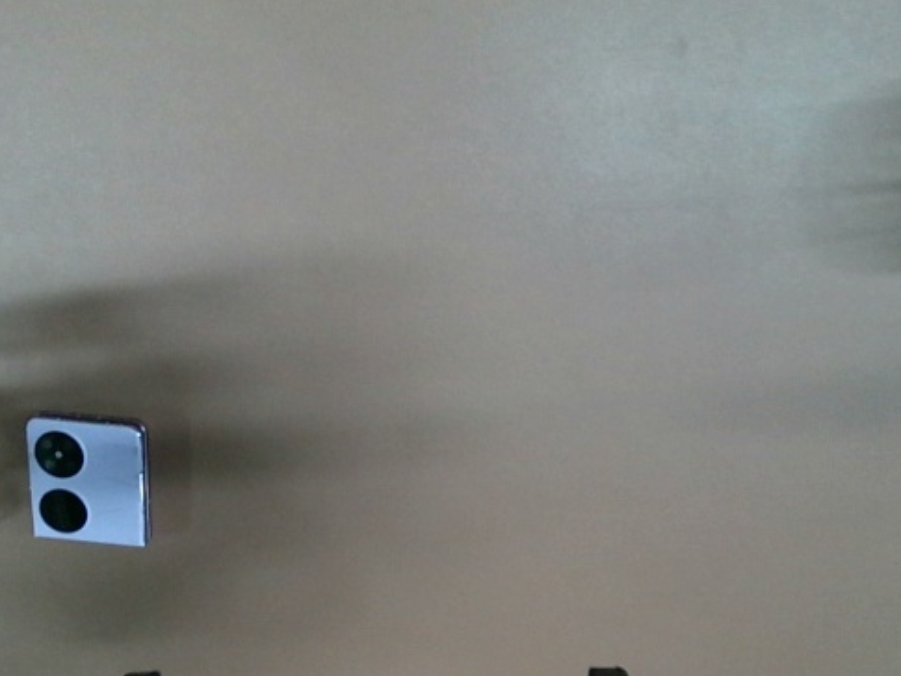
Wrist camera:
Prompt: Measure the width of the phone at (88, 459) from the image. Round it.
Response: 8 centimeters or so.

